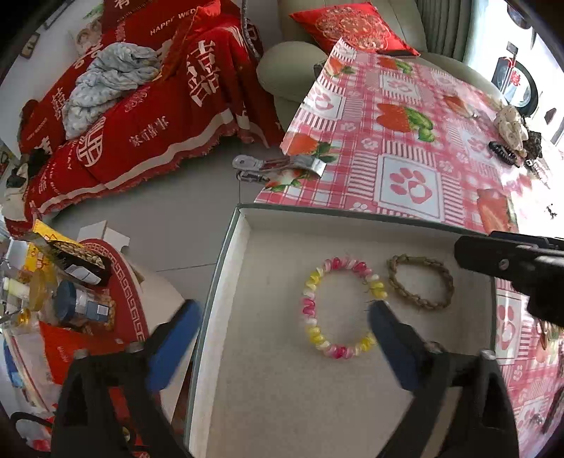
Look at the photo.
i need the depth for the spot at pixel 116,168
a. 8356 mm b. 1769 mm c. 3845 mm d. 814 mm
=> d. 814 mm
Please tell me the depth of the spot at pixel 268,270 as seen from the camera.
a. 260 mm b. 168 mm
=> b. 168 mm
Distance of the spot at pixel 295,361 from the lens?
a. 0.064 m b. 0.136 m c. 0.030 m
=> b. 0.136 m
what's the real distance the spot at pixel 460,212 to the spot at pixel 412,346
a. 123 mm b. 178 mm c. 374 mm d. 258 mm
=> b. 178 mm
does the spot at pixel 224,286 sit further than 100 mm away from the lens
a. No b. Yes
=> b. Yes
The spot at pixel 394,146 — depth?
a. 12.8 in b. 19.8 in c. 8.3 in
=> c. 8.3 in
